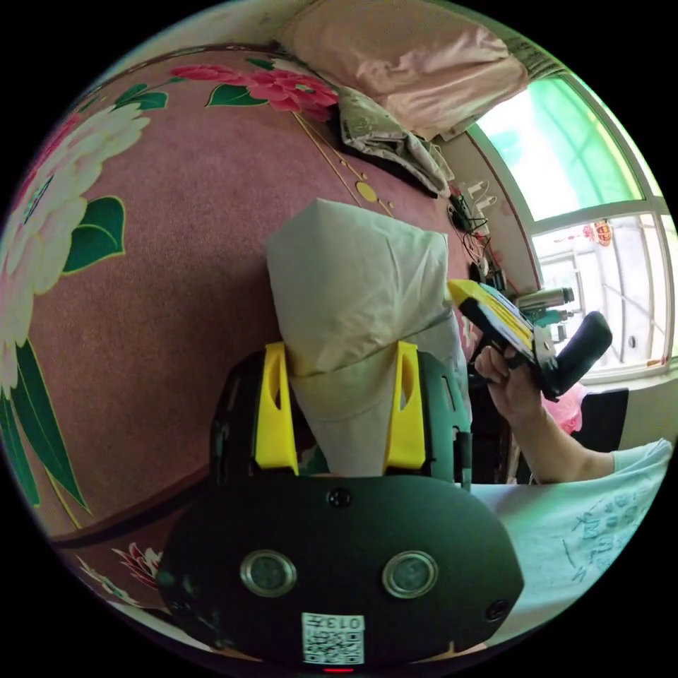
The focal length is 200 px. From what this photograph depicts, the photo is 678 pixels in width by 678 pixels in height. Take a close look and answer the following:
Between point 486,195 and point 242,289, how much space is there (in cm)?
109.3

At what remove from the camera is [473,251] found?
2.207 feet

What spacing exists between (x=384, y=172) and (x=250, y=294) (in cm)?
49.2

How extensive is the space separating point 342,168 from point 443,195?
15.69 inches

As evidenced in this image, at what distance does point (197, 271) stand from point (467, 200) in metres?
1.026

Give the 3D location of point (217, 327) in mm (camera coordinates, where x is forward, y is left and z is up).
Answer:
(185, 130, 19)

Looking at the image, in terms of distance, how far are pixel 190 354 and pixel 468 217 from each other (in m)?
1.016

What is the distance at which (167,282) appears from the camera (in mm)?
155

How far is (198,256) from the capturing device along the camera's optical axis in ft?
0.577

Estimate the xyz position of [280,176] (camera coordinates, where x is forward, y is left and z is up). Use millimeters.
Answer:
(242, 97, 269)

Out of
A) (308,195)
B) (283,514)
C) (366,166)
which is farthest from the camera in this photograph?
(366,166)

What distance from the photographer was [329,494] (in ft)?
0.154

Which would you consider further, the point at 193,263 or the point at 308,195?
the point at 308,195

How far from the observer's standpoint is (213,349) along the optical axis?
7.09 inches

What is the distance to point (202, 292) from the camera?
0.583ft

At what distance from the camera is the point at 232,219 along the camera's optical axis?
0.199 meters

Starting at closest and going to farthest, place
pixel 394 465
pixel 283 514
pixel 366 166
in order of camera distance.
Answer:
pixel 283 514, pixel 394 465, pixel 366 166

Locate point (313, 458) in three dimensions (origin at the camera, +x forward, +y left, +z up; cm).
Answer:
(22.2, 3.4, -13.9)

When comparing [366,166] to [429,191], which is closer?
[366,166]

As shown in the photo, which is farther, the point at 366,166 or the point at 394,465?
the point at 366,166

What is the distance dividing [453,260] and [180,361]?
2.253 ft

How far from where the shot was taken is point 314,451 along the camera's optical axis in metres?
0.224

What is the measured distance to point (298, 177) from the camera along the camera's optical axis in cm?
26.0
